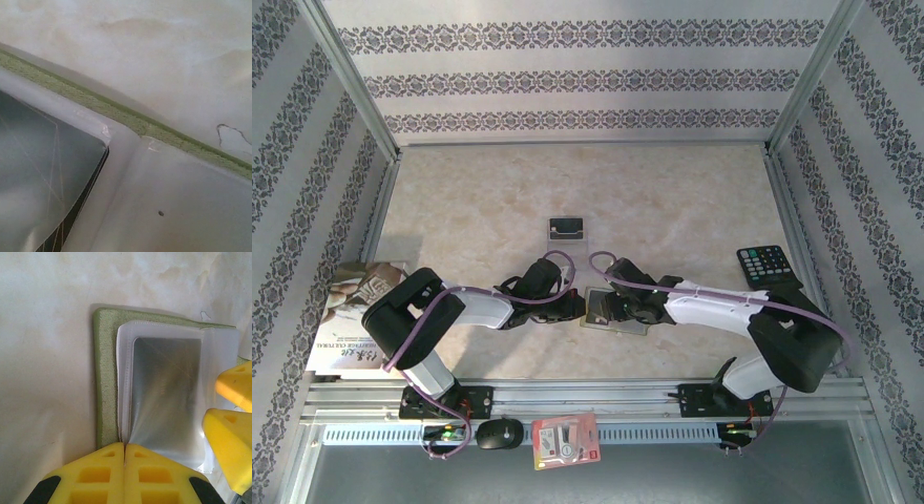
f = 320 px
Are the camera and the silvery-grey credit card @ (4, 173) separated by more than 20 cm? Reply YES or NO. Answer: NO
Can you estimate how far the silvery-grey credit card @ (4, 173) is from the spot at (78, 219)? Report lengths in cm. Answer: approximately 3 cm
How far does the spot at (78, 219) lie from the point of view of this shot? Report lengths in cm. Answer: approximately 10 cm
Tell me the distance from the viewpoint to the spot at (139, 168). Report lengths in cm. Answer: approximately 10 cm
